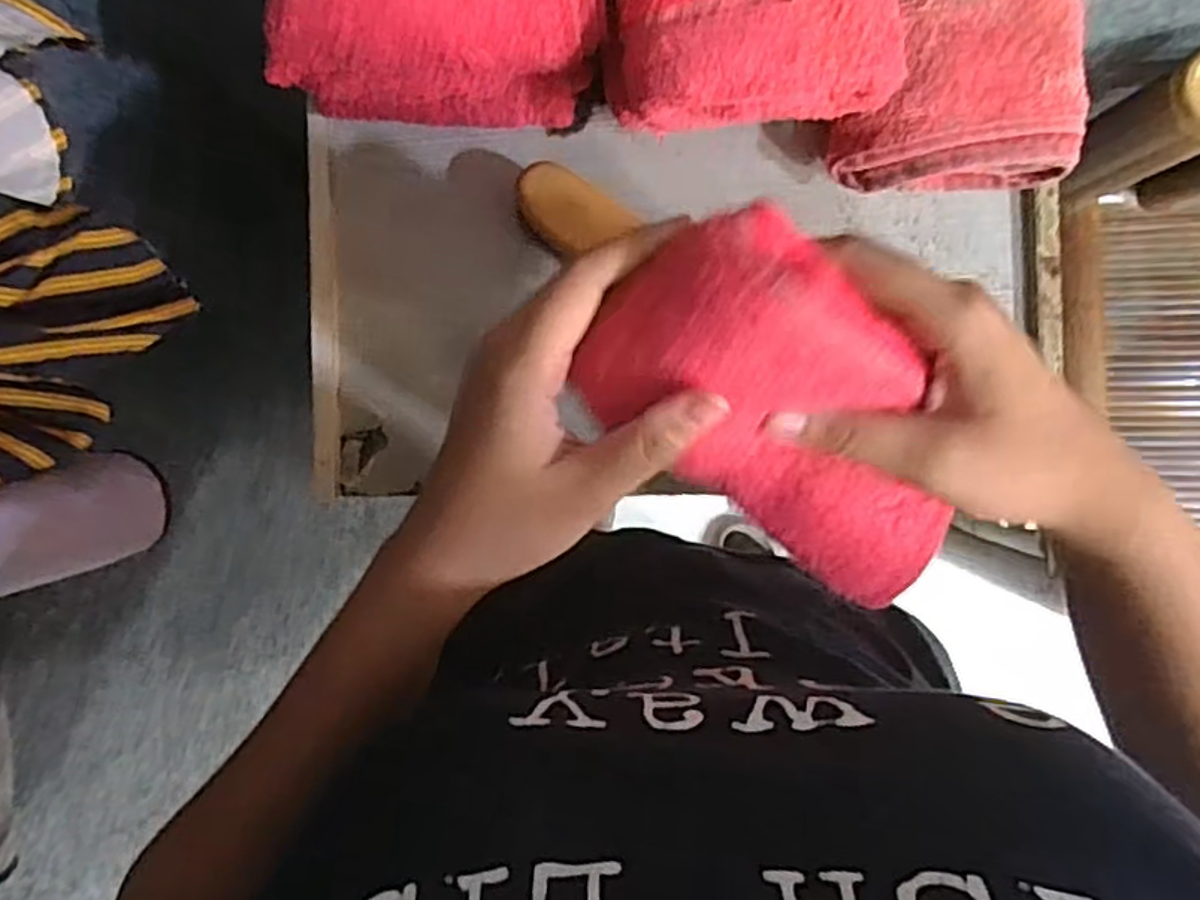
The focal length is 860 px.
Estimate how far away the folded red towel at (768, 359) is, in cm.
27.9
